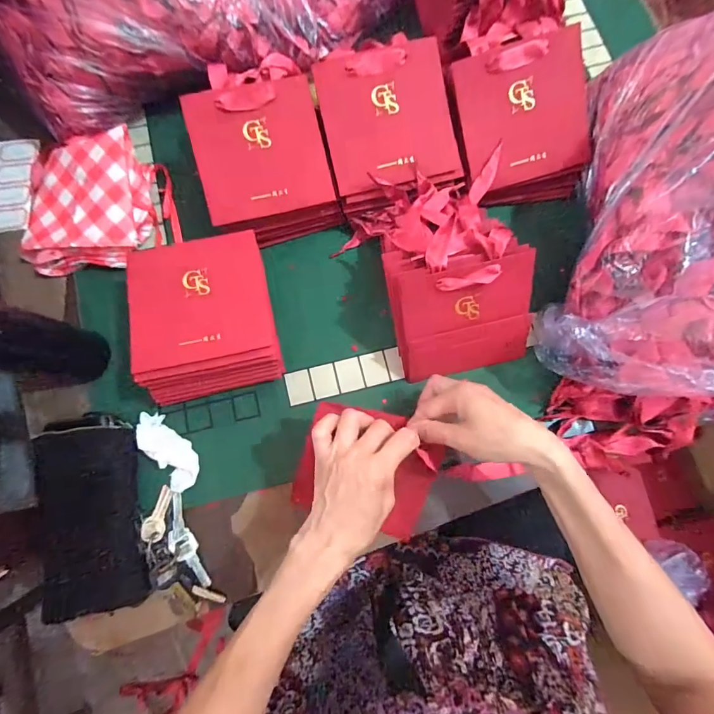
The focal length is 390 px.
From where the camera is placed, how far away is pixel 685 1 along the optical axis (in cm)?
58.5

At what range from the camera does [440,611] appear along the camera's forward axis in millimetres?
448

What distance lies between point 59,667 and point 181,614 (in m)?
0.65

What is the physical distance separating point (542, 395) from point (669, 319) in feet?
0.47

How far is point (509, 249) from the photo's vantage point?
0.40m

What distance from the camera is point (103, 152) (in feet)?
1.53

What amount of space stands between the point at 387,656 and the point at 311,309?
0.39 metres

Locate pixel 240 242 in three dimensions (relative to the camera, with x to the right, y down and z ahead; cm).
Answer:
(-12.8, -12.6, 43.4)

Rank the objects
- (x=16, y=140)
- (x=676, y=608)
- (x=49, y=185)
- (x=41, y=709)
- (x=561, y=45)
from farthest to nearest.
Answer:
(x=41, y=709) → (x=16, y=140) → (x=49, y=185) → (x=561, y=45) → (x=676, y=608)

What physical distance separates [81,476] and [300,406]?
0.27 metres

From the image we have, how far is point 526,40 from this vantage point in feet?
1.40

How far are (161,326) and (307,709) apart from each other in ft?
1.38

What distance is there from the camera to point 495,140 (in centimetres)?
45.6

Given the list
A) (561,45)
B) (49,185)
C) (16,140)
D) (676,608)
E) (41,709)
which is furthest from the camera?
(41,709)

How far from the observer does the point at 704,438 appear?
0.73 meters

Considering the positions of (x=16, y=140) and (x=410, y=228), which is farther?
(x=16, y=140)

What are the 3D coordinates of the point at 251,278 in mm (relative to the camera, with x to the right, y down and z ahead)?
(-115, -86, 429)

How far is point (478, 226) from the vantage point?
414mm

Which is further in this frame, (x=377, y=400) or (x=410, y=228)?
(x=377, y=400)

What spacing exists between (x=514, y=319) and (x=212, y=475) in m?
0.38

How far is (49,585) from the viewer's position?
41.2cm

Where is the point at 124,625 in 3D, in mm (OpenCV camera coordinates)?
(-243, 280, 411)

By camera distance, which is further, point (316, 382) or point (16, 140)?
point (16, 140)
